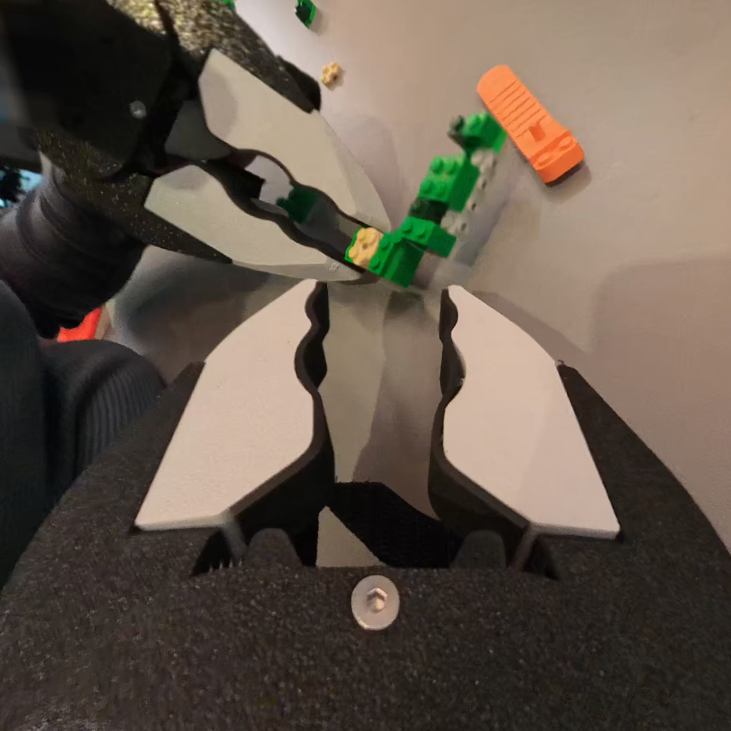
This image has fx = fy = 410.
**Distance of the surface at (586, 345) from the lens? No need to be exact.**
About 13 centimetres.

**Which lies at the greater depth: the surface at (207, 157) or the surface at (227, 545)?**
The surface at (207, 157) is further away.

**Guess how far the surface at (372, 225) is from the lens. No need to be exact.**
17 centimetres or so.

